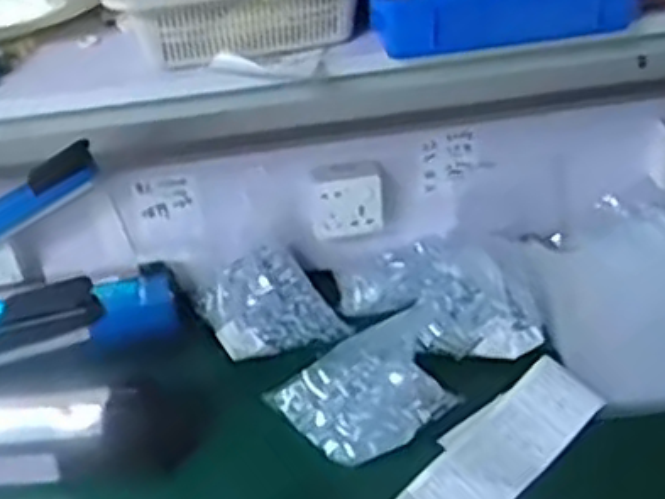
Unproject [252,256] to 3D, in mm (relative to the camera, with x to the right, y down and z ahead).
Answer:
(-97, 8, 1170)

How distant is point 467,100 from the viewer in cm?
112.8

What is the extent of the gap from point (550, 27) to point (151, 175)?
541 millimetres

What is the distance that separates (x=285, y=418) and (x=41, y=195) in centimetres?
36.5

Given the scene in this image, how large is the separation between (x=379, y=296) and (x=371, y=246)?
80 millimetres

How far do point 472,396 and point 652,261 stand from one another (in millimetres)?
314

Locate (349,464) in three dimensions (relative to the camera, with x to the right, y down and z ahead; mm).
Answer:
(17, 222, 1022)

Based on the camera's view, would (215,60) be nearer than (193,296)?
Yes

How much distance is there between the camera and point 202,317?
3.872ft

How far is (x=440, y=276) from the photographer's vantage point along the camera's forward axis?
1.147 metres

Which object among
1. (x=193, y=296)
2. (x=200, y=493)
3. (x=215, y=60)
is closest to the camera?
(x=215, y=60)

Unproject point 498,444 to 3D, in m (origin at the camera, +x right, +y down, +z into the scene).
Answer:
(0.173, 0.202, 1.028)

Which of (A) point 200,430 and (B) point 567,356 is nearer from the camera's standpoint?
(A) point 200,430

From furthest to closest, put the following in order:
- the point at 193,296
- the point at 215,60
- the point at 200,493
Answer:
the point at 193,296 → the point at 200,493 → the point at 215,60

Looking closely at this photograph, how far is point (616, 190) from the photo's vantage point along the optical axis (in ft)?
4.072

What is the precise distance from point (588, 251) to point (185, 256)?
0.511 m

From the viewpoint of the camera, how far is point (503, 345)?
1.105 meters

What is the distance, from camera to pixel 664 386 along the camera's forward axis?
120.7 centimetres

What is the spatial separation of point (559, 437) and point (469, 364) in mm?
128

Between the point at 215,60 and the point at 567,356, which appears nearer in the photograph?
the point at 215,60

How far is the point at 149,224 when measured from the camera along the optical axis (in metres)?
1.175

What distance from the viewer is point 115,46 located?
880mm

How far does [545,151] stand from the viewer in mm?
1187
